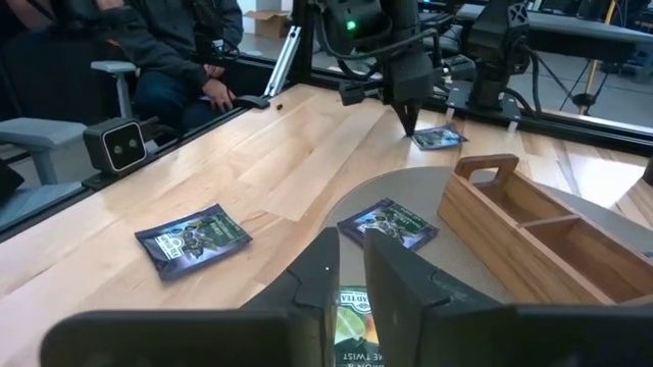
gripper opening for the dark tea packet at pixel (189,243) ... 73 millimetres
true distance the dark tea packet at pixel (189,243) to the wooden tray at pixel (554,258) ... 273 millimetres
